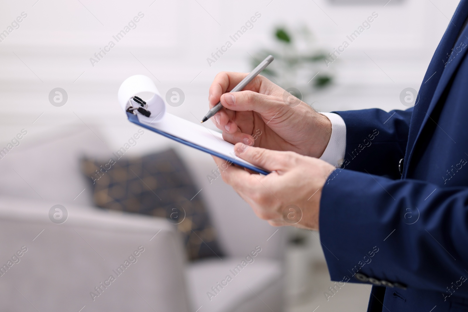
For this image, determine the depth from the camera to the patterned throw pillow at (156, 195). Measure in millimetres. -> around 1357 millimetres
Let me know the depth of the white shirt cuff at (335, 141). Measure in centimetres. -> around 87.4 centimetres
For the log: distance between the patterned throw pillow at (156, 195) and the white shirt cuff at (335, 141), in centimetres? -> around 63.6 centimetres
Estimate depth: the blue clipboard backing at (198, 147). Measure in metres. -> around 0.689 metres
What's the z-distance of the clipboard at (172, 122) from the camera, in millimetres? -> around 749 millimetres
